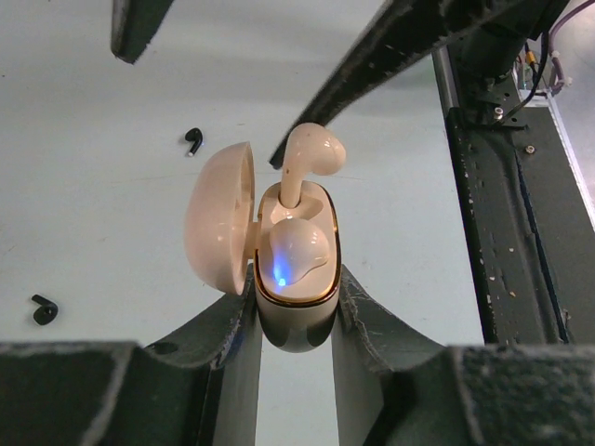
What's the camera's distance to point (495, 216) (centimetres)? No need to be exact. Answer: 39 centimetres
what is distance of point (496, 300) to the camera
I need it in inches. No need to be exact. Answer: 14 inches
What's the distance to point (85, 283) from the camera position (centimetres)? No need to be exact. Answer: 35 centimetres
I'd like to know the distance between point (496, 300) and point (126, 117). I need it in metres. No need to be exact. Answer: 0.42 metres
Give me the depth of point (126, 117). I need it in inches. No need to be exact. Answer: 18 inches
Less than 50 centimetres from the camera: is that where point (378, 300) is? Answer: yes
